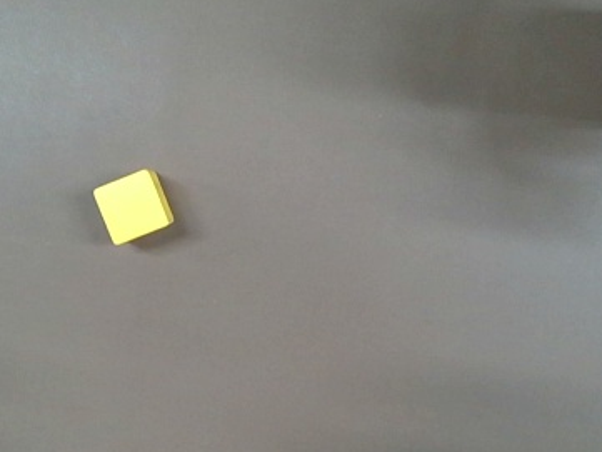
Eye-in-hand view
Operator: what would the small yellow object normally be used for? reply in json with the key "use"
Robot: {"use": "stacking or building, like a toy block"}
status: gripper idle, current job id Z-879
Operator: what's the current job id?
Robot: Z-879
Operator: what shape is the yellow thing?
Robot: a cube with rounded corners
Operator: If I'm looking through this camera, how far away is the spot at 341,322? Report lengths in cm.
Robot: 59.0 cm
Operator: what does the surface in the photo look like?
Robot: plain, smooth and grey
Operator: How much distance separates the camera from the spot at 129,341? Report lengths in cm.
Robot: 57.5 cm
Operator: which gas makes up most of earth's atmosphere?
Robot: nitrogen
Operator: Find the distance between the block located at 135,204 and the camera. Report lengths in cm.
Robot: 52.0 cm
